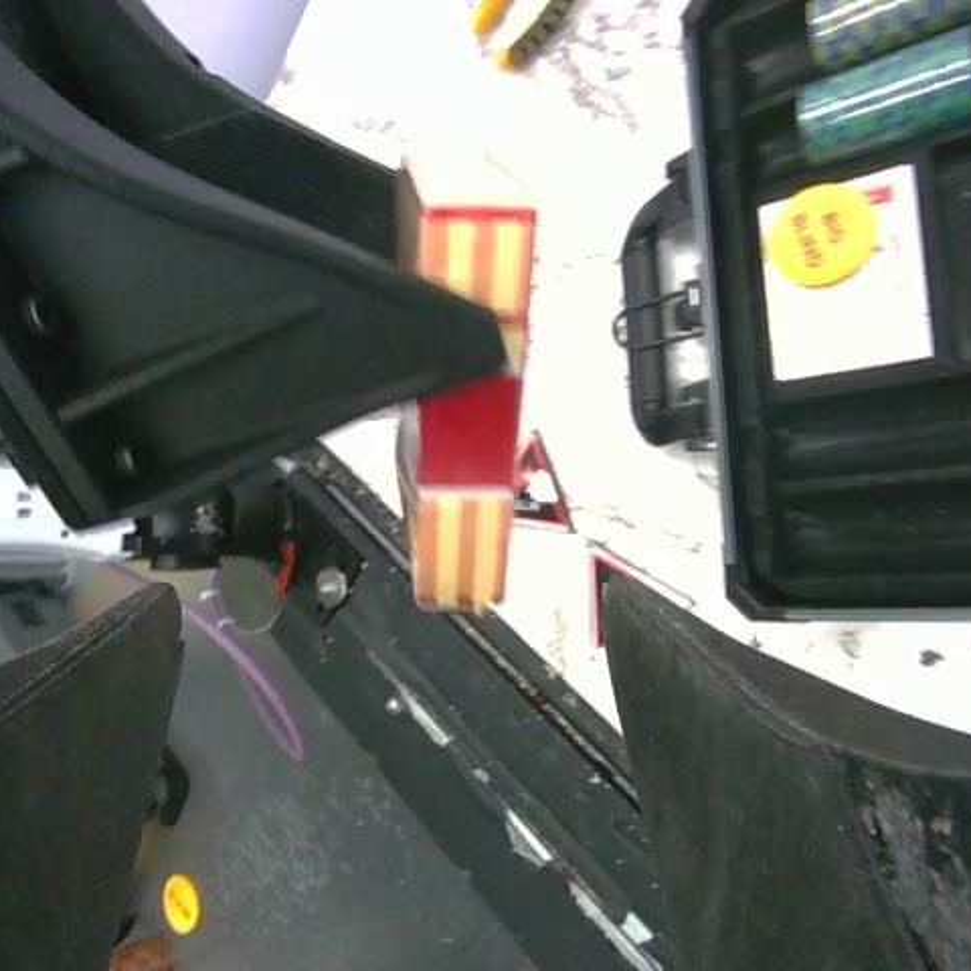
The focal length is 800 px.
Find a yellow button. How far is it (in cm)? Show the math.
Location: (824, 237)
Edges: (800, 283), (848, 187)
Span in pixels = sqrt((848 - 800)**2 + (283 - 187)**2) = 107 px
Physical span ~ 4.8 cm
Depth = focal length * physical span / span in pixels = 800 * 4.8 / 107 = 35.9 cm
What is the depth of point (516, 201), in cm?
13.8
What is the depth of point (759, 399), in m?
0.382
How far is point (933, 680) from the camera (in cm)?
36.3
